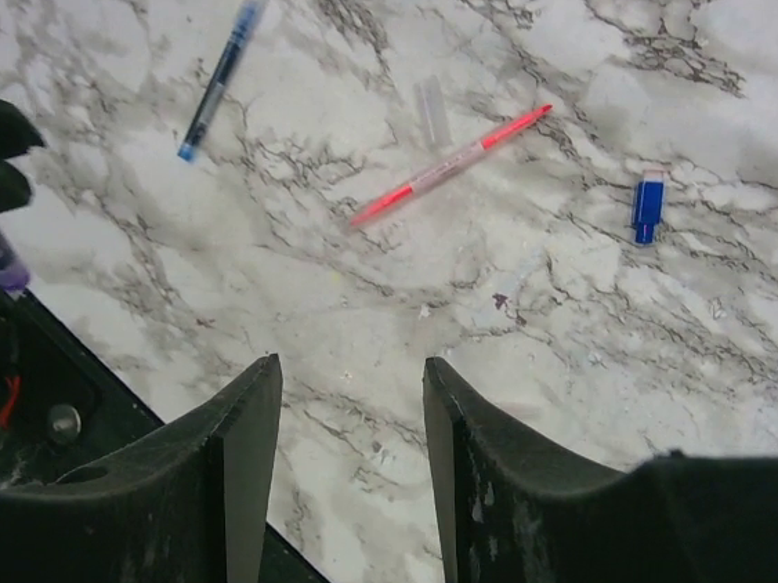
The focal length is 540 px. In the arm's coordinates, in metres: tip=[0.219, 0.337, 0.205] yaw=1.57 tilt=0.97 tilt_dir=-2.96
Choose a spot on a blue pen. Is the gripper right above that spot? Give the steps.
Blue pen: pixel (221, 65)
Spot straight below the gripper: (444, 351)
Offset right in the image: about -0.145 m
Offset up in the image: about 0.196 m
Image right, in the arm's axes = (cos(yaw), sin(yaw)) = (cos(1.57), sin(1.57)) = (0.001, 1.000)
Image up, in the arm's axes = (-sin(yaw), cos(yaw)) = (-1.000, 0.001)
Move = offset right * image right + offset up * image up = -0.145 * (0.001, 1.000) + 0.196 * (-1.000, 0.001) = (-0.196, -0.145) m
Goal = tip + move = (0.219, 0.337) + (-0.196, -0.145) = (0.023, 0.192) m
Length of the move = sqrt((-0.196)^2 + (-0.145)^2) = 0.244 m
Lined up (within 0.02 m)? 0.244 >= 0.02, so no
